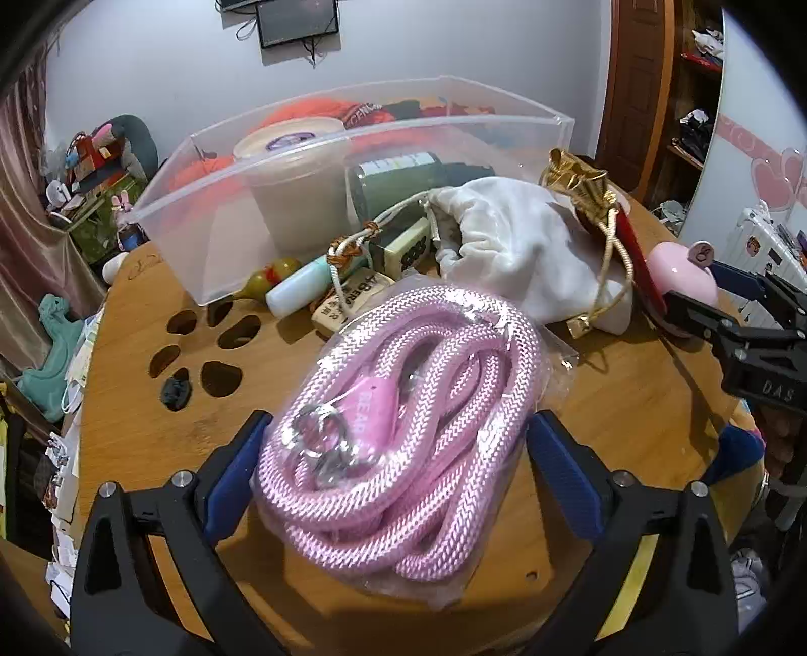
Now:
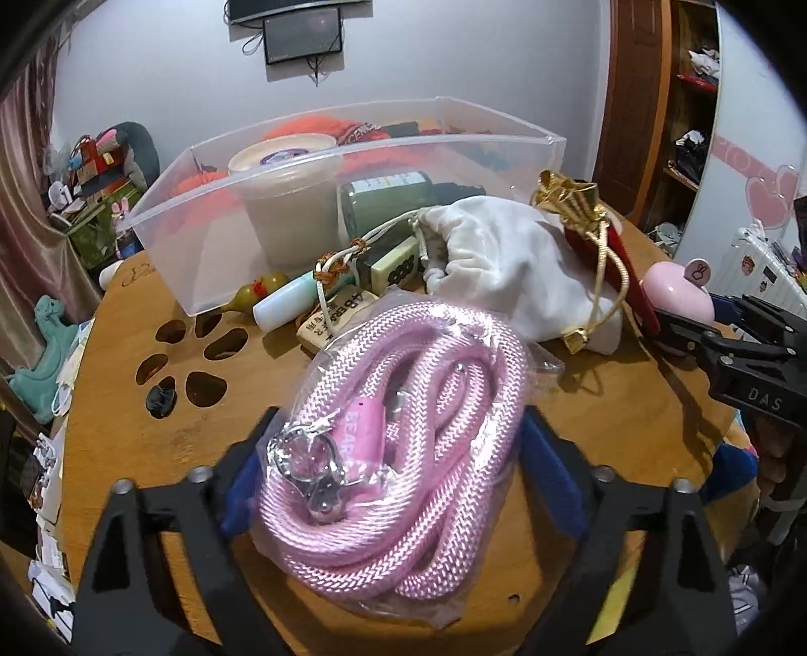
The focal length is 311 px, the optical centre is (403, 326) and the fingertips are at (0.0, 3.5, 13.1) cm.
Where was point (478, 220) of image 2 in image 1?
[490, 202]
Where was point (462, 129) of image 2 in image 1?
[466, 107]
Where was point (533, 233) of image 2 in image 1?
[545, 215]
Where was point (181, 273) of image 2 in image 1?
[189, 263]
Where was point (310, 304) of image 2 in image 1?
[324, 288]
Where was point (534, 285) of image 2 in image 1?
[547, 266]
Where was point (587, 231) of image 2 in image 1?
[596, 218]
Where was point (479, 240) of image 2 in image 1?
[492, 222]
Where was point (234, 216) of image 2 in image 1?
[241, 204]
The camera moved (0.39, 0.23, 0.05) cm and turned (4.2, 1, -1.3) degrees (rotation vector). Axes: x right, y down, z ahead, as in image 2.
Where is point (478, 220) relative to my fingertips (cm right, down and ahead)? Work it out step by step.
Match in image 1: (490, 202)
Lens distortion: too large to triangulate
Estimated depth: about 13.9 cm
Right of the camera: about 3.6 cm
Down from the camera: about -5.0 cm
Offset = (right, down, depth) - fingertips = (3.6, -5.0, 13.9) - (0.0, 3.5, 13.1) = (3.6, -8.5, 0.8) cm
Would the fingertips close on that exact spot? no
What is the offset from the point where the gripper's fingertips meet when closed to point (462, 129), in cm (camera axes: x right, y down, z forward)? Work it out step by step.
Match in image 1: (466, 107)
Lens distortion: too large to triangulate
Estimated depth: about 24.4 cm
Right of the camera: about 5.4 cm
Down from the camera: about -18.3 cm
Offset = (right, down, depth) - fingertips = (5.4, -18.3, 24.4) - (0.0, 3.5, 13.1) = (5.4, -21.8, 11.3) cm
Would the fingertips close on that exact spot? no
